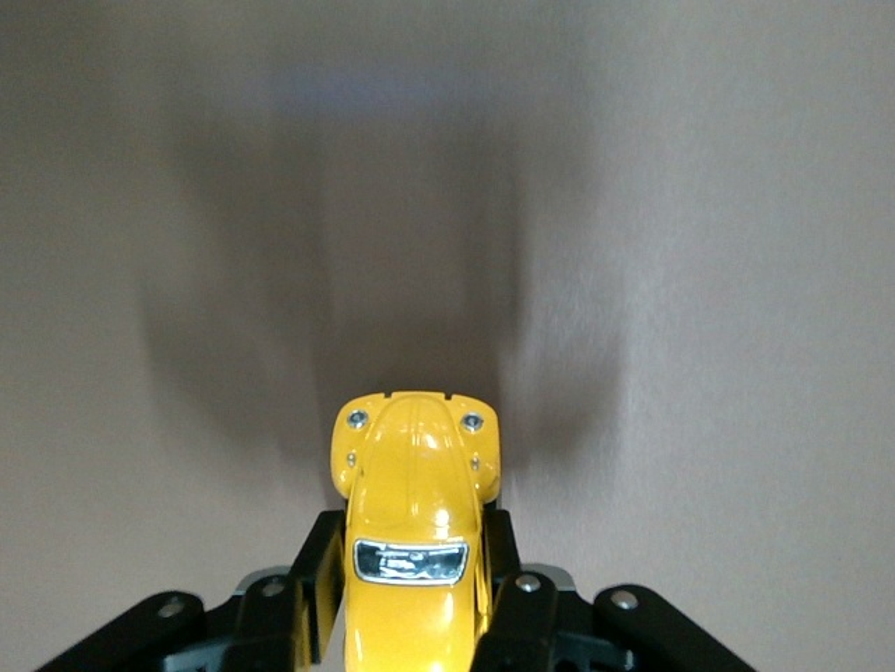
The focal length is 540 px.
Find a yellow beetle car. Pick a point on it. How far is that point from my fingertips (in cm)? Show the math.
Where the fingertips would meet: pixel (415, 535), depth ≈ 16.4 cm
Yellow beetle car: pixel (414, 458), depth ≈ 13.5 cm
Ahead = object depth - fingertip depth = 13.5 - 16.4 = -2.9 cm
Right of the fingertips ≈ 0.2 cm
Down from the fingertips ≈ -3.0 cm
Total distance = √(ahead² + right² + down²) = √((-2.9)² + 0.2² + (-3.0)²) = 4.2 cm
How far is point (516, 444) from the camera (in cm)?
16.3
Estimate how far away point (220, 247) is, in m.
0.156
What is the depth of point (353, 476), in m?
0.139
